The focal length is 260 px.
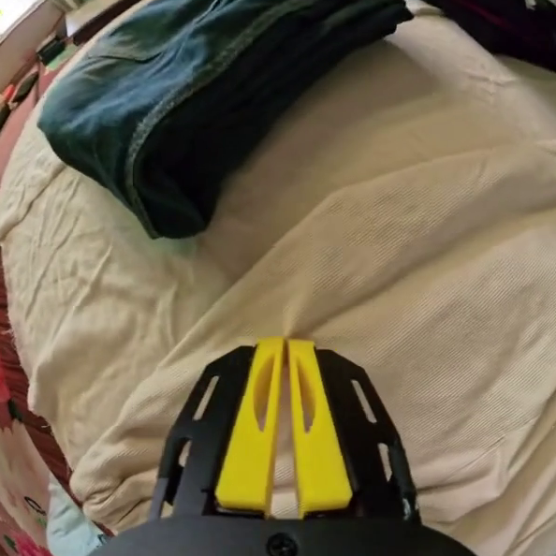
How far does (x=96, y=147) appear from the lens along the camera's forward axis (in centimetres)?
12.2

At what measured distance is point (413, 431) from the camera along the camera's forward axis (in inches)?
4.99

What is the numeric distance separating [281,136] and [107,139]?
11.6 centimetres

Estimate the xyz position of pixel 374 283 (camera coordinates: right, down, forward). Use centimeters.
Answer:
(5.4, 0.1, 14.3)

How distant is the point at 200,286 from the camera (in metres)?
0.171

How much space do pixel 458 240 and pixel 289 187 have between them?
0.112 metres

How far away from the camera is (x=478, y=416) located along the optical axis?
0.118 metres

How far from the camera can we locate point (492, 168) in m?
0.147

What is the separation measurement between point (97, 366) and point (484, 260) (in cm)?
28.4

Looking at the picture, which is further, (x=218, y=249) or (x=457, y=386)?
(x=218, y=249)

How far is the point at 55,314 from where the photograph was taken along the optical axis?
0.188 meters

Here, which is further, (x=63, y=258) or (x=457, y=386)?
(x=63, y=258)

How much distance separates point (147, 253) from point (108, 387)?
4.27 inches

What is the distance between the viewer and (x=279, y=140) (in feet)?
0.603

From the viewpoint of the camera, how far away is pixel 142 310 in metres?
0.175

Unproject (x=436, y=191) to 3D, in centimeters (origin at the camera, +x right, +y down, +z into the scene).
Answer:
(9.6, -5.9, 14.6)

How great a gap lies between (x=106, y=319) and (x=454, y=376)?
0.246 meters

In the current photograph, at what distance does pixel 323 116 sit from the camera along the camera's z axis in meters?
0.184

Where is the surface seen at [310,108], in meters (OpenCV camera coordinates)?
(0.023, -0.133, 0.187)
